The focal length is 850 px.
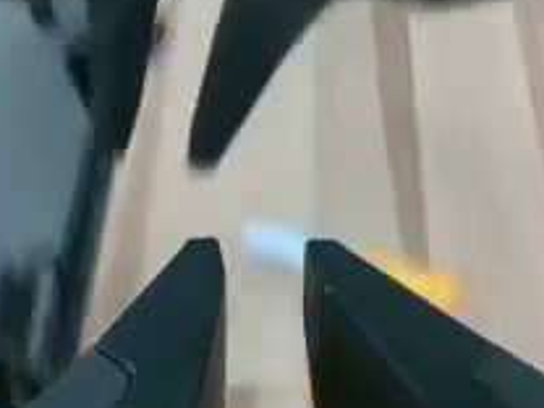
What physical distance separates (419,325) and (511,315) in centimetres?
21.7

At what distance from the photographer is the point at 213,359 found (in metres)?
0.08

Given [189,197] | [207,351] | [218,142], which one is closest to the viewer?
[207,351]

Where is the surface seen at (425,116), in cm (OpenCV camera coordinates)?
(6.0, -3.6, 34.7)

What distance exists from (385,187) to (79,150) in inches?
6.31

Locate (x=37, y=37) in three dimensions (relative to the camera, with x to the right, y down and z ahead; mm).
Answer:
(-555, -392, 1935)

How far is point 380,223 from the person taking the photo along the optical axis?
0.33 m

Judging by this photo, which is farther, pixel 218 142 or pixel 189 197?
pixel 189 197

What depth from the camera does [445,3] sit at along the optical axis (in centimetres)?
28.5

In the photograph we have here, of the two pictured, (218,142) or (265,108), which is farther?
(265,108)

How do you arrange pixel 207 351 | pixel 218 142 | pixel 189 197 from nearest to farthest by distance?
pixel 207 351 < pixel 218 142 < pixel 189 197

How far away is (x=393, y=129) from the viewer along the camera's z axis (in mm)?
349

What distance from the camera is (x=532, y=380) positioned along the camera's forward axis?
0.237 feet

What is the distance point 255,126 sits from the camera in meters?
0.38

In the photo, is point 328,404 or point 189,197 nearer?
point 328,404

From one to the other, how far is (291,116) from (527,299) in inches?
5.16

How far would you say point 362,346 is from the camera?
84mm

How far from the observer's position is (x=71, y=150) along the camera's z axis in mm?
415

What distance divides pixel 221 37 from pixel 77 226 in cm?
17.0

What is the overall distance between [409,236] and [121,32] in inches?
5.80

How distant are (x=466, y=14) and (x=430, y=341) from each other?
1.025 feet

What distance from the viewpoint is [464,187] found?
0.32 metres

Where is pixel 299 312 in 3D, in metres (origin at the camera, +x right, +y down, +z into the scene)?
(0.009, 0.039, 0.317)
